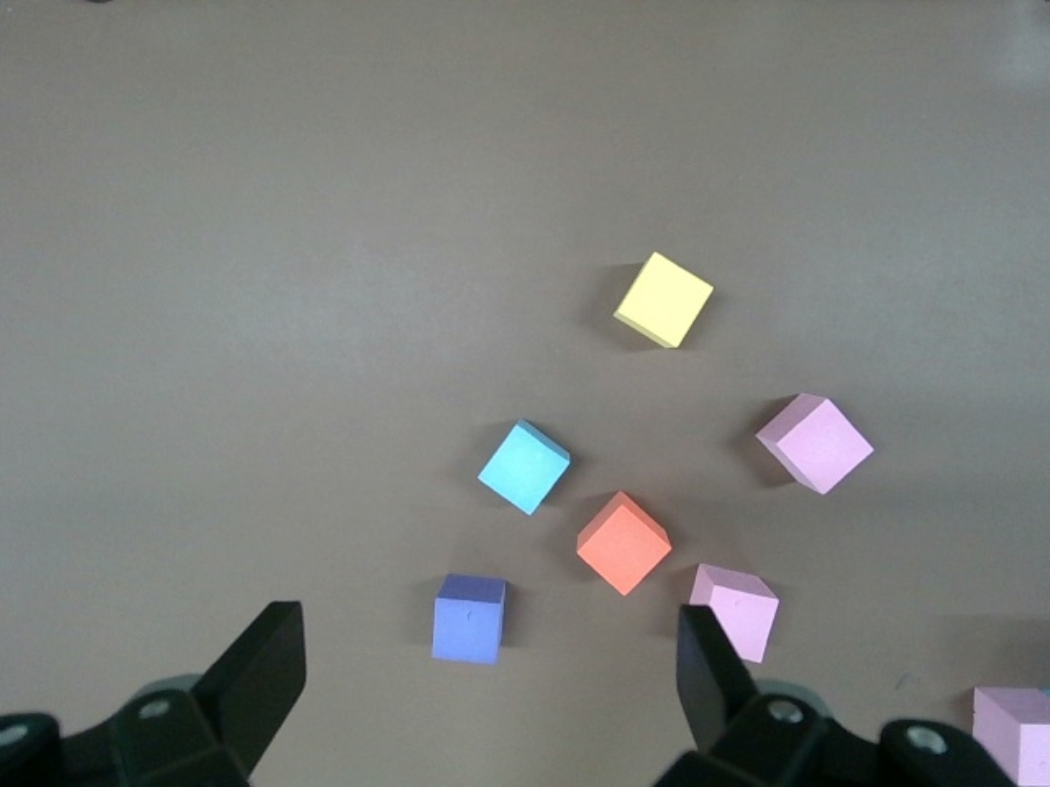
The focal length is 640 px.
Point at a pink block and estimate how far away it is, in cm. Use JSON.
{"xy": [742, 599], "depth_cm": 56.9}
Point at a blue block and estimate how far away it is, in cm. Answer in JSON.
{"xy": [527, 466], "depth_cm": 57.1}
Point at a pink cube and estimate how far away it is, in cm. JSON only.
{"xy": [811, 435], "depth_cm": 55.4}
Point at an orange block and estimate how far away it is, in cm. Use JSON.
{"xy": [620, 545], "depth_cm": 57.0}
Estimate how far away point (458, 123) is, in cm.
60.5
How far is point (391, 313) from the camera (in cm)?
62.4
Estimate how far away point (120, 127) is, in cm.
62.1
